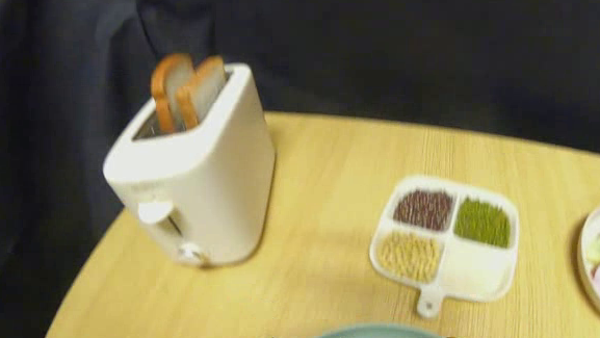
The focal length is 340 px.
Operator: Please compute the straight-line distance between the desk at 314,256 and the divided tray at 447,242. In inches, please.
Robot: 6.1
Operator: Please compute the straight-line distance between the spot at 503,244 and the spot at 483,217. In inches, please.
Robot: 2.0
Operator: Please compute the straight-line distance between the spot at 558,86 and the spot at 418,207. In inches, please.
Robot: 14.0
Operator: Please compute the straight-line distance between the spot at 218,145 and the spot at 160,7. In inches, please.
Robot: 22.6
